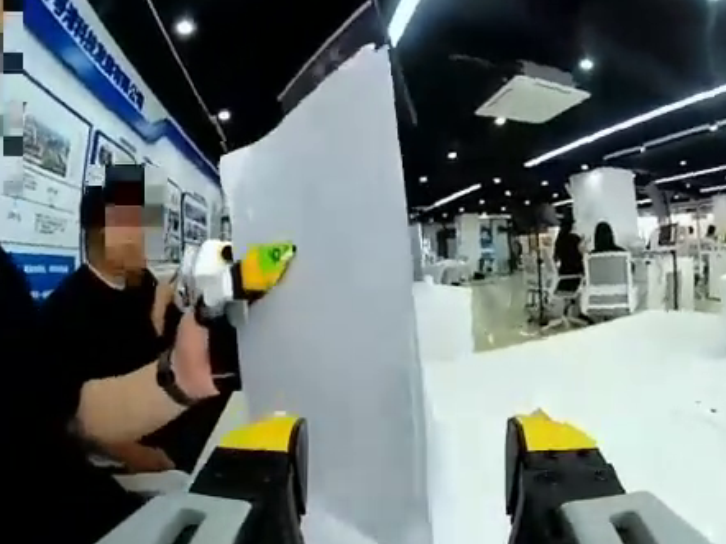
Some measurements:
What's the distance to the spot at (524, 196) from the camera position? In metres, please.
~4.79 m
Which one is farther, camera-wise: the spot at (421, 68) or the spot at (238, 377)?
The spot at (421, 68)
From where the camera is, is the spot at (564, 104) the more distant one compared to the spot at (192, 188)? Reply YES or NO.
NO
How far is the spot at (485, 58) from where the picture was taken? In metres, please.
~2.70 m
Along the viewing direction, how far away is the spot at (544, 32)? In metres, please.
~2.16 m
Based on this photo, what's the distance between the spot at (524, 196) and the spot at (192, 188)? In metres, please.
~4.66 m
